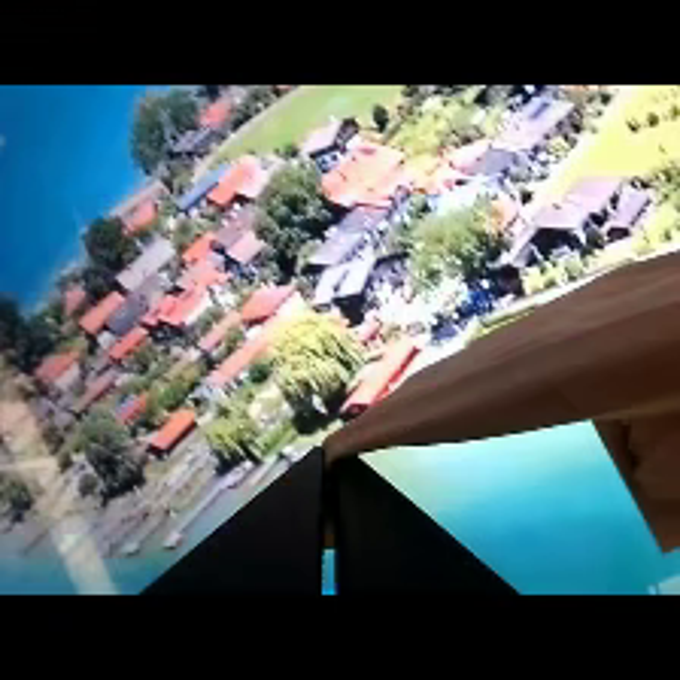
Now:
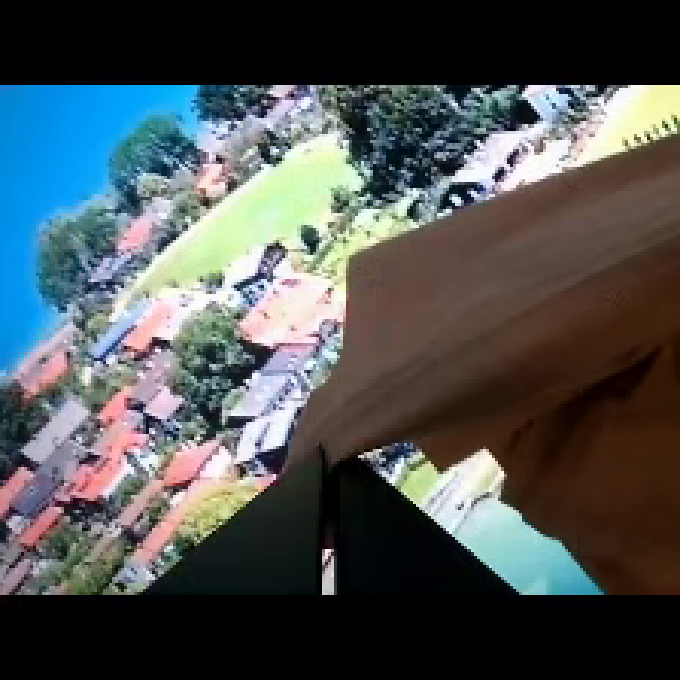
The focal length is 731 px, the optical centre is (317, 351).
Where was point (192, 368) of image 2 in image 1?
[277, 216]
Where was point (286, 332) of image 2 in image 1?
[363, 193]
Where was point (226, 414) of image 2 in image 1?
[303, 262]
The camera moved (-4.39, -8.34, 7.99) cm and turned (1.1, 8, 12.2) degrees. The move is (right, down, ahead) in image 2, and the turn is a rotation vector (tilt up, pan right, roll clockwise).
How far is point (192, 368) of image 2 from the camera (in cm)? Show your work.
Same point in image 1: (277, 216)
Lens distortion: small
With the camera's turn undone = (277, 216) rotated by (-1.1, -8, -12.2) degrees = (147, 250)
Shift in y = 250 - 368 = -118 px
Pixels from centre = 250 - 351 = -101 px
Depth = (focal length · move down - pixels from centre · move ahead) / shift = (731 · (-8.34) - (-101) · 7.99) / (-118) = (-6096.54 - (-806.99)) / (-118) = -5289.55 / (-118) = 44.8 cm
